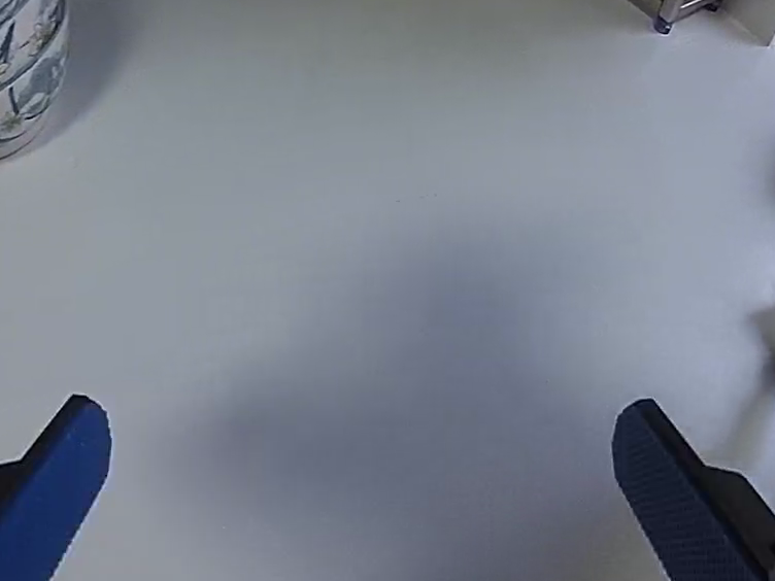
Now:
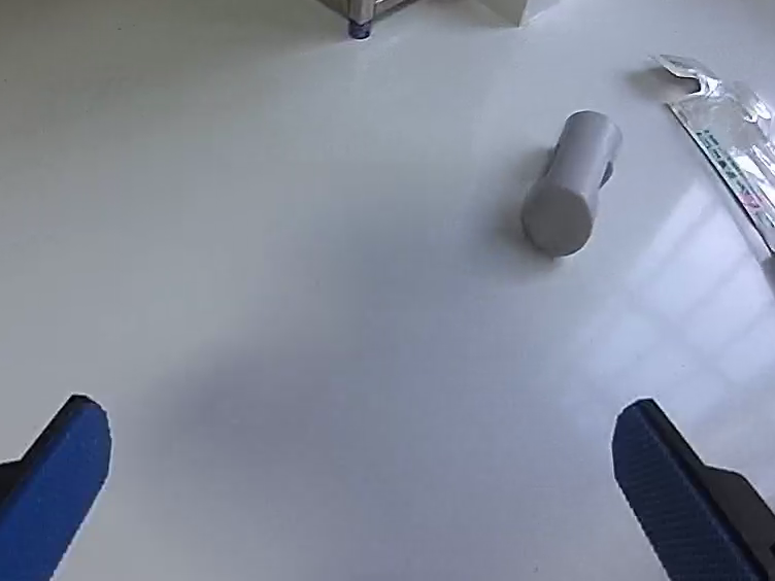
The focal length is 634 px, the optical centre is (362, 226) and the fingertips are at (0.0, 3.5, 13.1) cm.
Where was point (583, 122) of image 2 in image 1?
out of view
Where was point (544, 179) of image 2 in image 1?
out of view
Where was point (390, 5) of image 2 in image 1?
[685, 12]
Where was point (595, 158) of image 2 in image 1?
out of view
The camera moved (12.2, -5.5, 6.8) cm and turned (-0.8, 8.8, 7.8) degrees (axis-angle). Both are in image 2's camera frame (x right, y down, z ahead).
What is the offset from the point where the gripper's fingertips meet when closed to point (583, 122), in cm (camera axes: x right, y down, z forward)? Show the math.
Same point in image 1: out of view, so can't triangulate
Depth ~ 26.8 cm
Right of the camera ~ 9.9 cm
Down from the camera ~ -4.7 cm
From the fingertips = (right, down, depth) - fingertips = (9.9, -4.7, 26.8) - (0.0, 3.5, 13.1) = (9.9, -8.2, 13.7) cm
Would closing now pinch that exact spot? no
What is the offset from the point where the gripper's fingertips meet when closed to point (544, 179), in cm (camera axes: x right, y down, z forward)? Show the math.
Same point in image 1: out of view, so can't triangulate
Depth ~ 25.3 cm
Right of the camera ~ 7.5 cm
Down from the camera ~ -1.9 cm
From the fingertips = (right, down, depth) - fingertips = (7.5, -1.9, 25.3) - (0.0, 3.5, 13.1) = (7.5, -5.4, 12.2) cm
Would closing now pinch that exact spot? no
